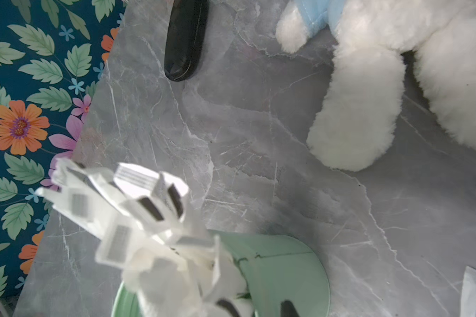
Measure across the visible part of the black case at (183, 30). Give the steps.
Real size: about 5.9 cm
Edge pixels: (168, 28), (205, 34)
Size in the image = sqrt((205 - 168)^2 + (34 - 28)^2) = 37 px
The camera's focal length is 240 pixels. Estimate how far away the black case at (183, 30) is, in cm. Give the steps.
Depth = focal length * real size / size in the image = 240 * 5.9 / 37 = 38.3 cm
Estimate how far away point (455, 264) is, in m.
0.20
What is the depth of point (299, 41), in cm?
25.6
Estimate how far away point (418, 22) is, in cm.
17.7
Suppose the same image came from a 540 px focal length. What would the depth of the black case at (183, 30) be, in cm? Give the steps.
Depth = focal length * real size / size in the image = 540 * 5.9 / 37 = 86.1 cm
